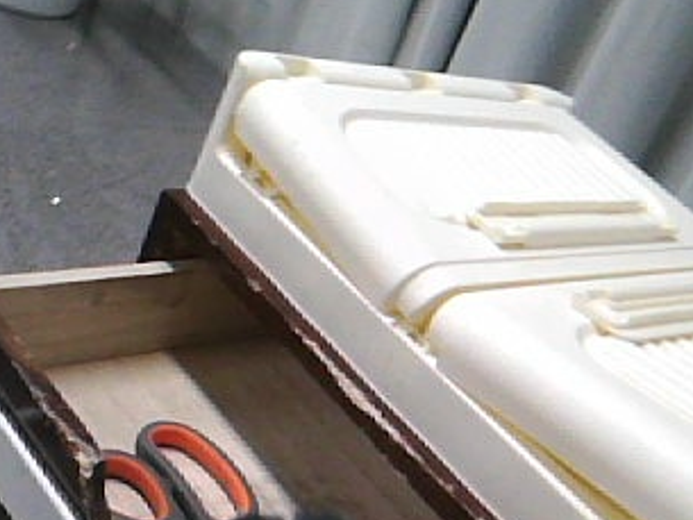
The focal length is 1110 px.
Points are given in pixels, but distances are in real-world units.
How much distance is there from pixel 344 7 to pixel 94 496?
764 mm

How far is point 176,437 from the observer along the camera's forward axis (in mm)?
478

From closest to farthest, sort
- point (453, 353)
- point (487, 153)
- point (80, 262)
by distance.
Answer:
point (453, 353), point (487, 153), point (80, 262)

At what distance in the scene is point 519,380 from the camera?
38.6 centimetres

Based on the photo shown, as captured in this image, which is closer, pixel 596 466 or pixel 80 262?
pixel 596 466

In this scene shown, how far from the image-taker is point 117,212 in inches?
34.05

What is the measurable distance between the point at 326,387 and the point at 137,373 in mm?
112

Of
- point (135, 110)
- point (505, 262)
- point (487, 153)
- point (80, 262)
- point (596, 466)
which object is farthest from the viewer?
point (135, 110)

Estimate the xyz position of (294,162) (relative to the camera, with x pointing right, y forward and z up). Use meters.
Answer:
(-0.022, 0.468, 0.041)

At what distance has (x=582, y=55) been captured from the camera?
0.963 meters

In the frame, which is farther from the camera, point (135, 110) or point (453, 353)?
point (135, 110)

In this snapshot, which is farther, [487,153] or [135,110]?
[135,110]

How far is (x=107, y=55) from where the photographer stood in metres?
1.125

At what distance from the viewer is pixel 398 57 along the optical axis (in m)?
1.075

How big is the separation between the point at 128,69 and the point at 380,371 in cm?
76.1

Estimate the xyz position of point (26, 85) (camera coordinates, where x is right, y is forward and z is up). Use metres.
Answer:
(-0.289, 0.996, 0.157)

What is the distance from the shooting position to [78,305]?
0.486 m

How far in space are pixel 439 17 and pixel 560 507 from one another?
69.9cm

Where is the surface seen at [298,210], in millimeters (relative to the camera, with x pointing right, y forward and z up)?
(-20, 465, 21)

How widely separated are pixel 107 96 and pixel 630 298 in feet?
2.338

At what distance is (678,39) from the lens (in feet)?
2.845

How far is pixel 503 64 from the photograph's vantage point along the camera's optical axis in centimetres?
96.8

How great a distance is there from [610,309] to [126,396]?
8.51 inches
